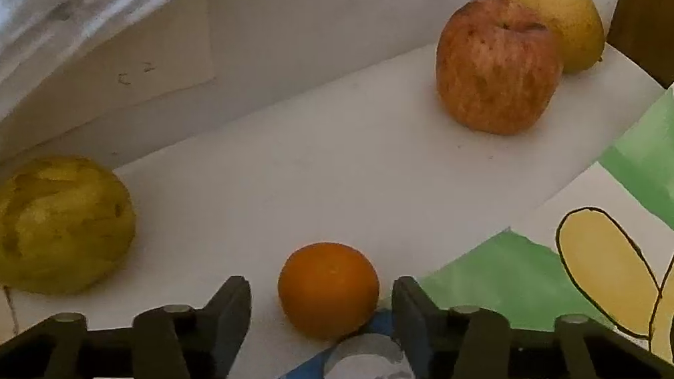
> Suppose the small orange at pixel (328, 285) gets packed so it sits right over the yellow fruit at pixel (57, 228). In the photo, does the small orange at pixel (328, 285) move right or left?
Left.
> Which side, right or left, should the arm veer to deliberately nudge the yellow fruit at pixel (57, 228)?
Left.
